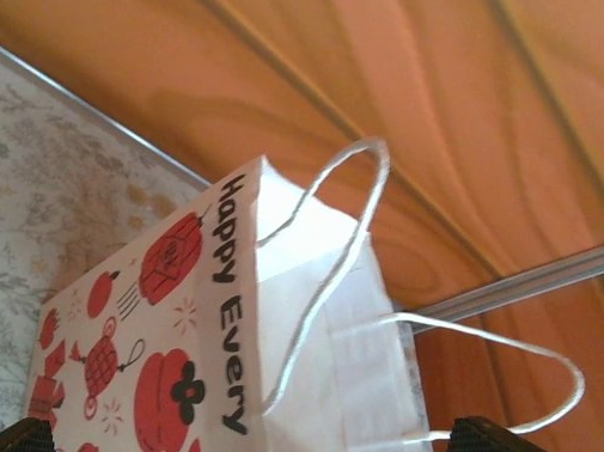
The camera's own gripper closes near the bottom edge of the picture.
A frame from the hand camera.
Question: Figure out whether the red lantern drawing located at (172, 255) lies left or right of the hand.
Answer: Aligning the TCP with the red lantern drawing located at (172, 255) requires a shift to the left.

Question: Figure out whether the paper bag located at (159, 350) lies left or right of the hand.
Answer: Aligning the TCP with the paper bag requires a shift to the left.

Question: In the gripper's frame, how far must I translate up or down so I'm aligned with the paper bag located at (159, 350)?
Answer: The up/down move of the end effector in its own frame that lines it up with the paper bag located at (159, 350) is 7.6 centimeters down.

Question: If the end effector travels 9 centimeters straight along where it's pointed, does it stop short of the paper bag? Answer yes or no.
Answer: yes

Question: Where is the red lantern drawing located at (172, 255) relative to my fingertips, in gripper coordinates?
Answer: Measured from the fingertips in the tool frame, the red lantern drawing located at (172, 255) lies 4.5 centimeters left, 3.8 centimeters down and 18.1 centimeters forward.

